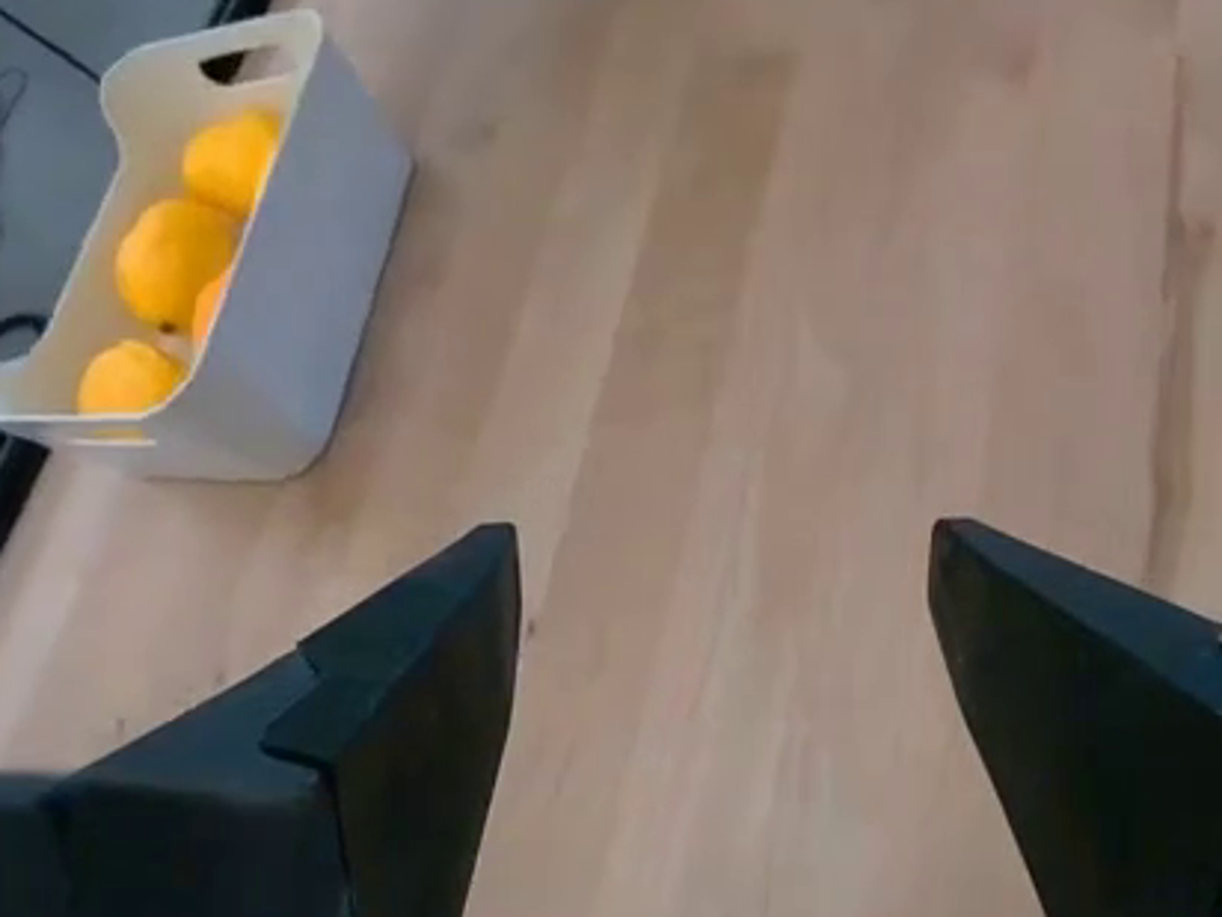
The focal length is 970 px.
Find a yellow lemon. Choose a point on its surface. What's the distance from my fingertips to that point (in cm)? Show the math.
Where the fingertips would meet: at (719, 578), depth ≈ 11.0 cm
Yellow lemon: at (179, 247), depth ≈ 44.1 cm
Forward = object depth − fingertip depth = 44.1 − 11.0 = 33.1 cm
Right of the fingertips ≈ -21.8 cm
Down from the fingertips ≈ -9.4 cm
Distance = √(forward² + right² + down²) = √(33.1² + (-21.8)² + (-9.4)²) = 40.7 cm
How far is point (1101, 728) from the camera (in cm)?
7.2
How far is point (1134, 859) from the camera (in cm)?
6.9
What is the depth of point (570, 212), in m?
0.414
